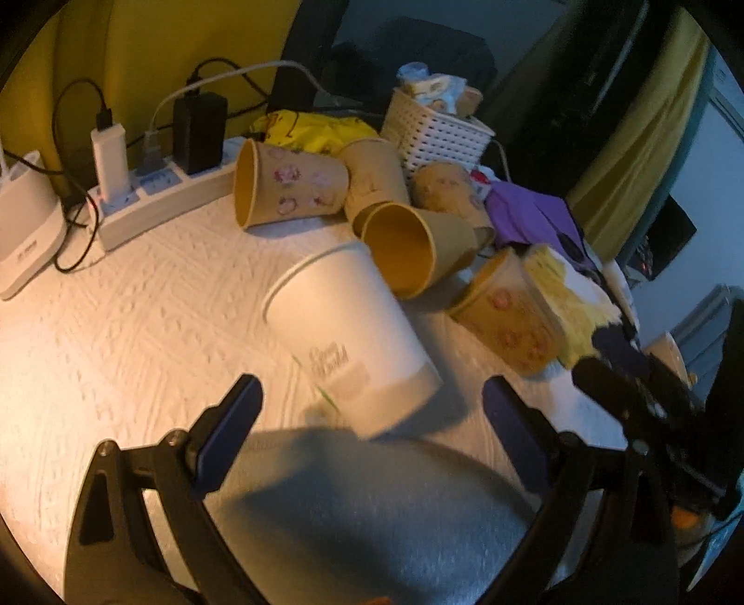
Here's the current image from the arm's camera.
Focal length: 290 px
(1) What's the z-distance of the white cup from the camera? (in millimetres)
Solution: approximately 122 mm
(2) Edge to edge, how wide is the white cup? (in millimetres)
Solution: approximately 55 mm
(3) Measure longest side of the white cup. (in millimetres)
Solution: approximately 84 mm
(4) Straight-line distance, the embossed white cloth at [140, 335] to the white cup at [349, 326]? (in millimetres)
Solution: approximately 132 mm
